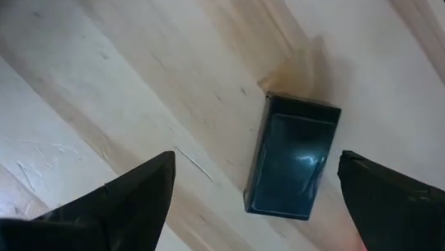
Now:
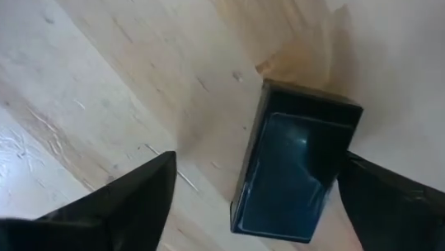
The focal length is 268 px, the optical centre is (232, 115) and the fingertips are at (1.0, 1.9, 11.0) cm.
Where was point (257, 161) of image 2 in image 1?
[263, 154]
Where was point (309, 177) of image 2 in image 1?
[304, 165]
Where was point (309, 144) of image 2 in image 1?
[303, 139]
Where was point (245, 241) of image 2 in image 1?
[256, 224]
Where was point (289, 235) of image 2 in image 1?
[292, 213]
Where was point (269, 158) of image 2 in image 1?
[273, 151]
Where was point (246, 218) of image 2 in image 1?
[257, 200]
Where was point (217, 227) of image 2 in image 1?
[233, 213]
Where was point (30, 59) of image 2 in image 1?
[90, 86]
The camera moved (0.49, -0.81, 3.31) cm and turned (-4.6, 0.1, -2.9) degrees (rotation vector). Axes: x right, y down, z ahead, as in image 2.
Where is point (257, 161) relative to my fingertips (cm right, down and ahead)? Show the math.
In image 1: (263, 154)
Lens distortion: small
Corrected for the turn = (263, 154) rotated by (4.6, -0.1, 2.9) degrees = (261, 134)
Shift in y = 134 − 161 = -27 px
Pixels from centre = 134 − 115 = 19 px
Depth = (focal length × move down − pixels from centre × move ahead) ÷ shift = (268 × (-0.81) − 19 × 3.31) ÷ (-27) = (-217.08 − 62.89) ÷ (-27) = -279.97 ÷ (-27) = 10.4 cm
Right of the camera = (x − centre x) × depth ÷ focal length = (257 − 232) × 10.4 ÷ 268 = 1.0 cm
Down from the camera = (y − centre y) × depth ÷ focal length = (161 − 115) × 10.4 ÷ 268 = 1.8 cm
From the fingertips = (right, down, depth) − fingertips = (1.0, 1.8, 10.4) − (1.0, 1.9, 11.0) = (0.0, -0.1, -0.6) cm
Between the fingers? yes
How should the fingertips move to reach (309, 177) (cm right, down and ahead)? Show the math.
In image 1: (304, 165)
Lens distortion: small
Corrected for the turn = (304, 165) rotated by (4.6, -0.1, 2.9) degrees = (301, 147)
Shift in y = 147 − 177 = -30 px
Pixels from centre = 147 − 115 = 32 px
Depth = (focal length × move down − pixels from centre × move ahead) ÷ shift = (268 × (-0.81) − 32 × 3.31) ÷ (-30) = (-217.08 − 105.92) ÷ (-30) = -323 ÷ (-30) = 10.8 cm
Right of the camera = (x − centre x) × depth ÷ focal length = (309 − 232) × 10.8 ÷ 268 = 3.1 cm
Down from the camera = (y − centre y) × depth ÷ focal length = (177 − 115) × 10.8 ÷ 268 = 2.5 cm
From the fingertips = (right, down, depth) − fingertips = (3.1, 2.5, 10.8) − (1.0, 1.9, 11.0) = (2.1, 0.6, -0.2) cm
Between the fingers? maybe
